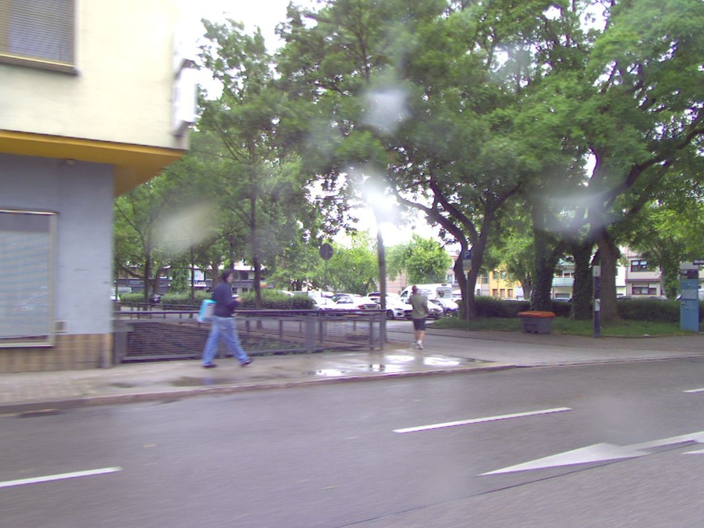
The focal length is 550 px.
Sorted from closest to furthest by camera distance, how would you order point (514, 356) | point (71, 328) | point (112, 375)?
point (112, 375) → point (71, 328) → point (514, 356)

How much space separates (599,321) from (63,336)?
2058 cm

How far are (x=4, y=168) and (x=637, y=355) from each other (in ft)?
48.7

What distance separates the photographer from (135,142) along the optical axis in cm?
920

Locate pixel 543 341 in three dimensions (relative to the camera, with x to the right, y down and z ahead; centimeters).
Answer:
(604, 239, 1834)

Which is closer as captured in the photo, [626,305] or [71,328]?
[71,328]

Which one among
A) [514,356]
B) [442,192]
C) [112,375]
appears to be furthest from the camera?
[442,192]

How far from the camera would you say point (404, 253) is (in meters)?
81.4

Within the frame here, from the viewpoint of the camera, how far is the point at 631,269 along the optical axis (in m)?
73.6

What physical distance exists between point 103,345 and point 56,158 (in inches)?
132

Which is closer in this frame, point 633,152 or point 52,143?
point 52,143

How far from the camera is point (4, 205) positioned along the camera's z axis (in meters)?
8.90

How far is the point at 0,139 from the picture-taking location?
8377mm

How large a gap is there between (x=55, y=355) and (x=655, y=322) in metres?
22.3

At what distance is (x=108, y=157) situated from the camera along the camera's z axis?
9.70 m

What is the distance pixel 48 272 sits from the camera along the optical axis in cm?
908

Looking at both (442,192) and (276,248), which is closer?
(442,192)

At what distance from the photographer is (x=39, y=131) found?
845 centimetres

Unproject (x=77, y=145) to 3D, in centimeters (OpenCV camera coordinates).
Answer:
(-466, -192, 893)

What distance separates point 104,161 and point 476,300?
74.2ft

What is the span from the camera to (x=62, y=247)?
370 inches

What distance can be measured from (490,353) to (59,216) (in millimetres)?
9637

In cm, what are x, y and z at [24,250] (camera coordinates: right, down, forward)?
(-571, -24, 905)
